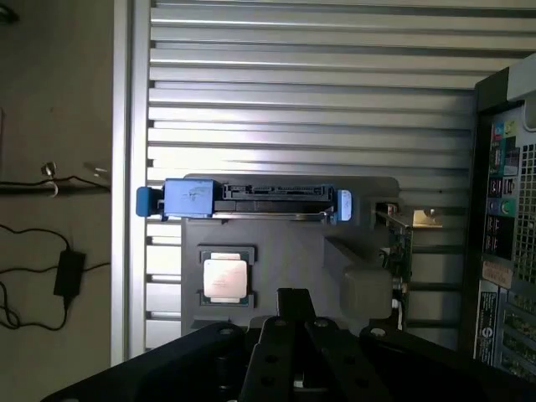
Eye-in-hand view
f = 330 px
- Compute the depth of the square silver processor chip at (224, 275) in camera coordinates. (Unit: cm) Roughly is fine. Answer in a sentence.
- The square silver processor chip at (224, 275) is at a depth of 32 cm.
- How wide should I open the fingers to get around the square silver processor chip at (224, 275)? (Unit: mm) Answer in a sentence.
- A gripper closing on the square silver processor chip at (224, 275) needs an opening of about 41 mm.
